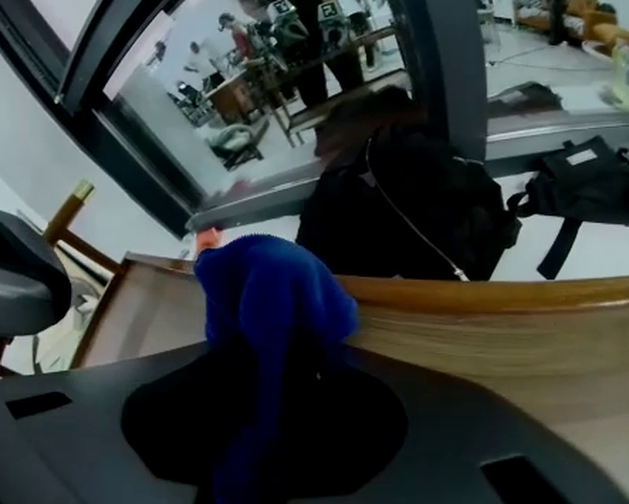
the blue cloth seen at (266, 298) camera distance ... 10 centimetres
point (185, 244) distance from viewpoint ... 74 centimetres
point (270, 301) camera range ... 10 centimetres
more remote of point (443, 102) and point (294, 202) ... point (294, 202)
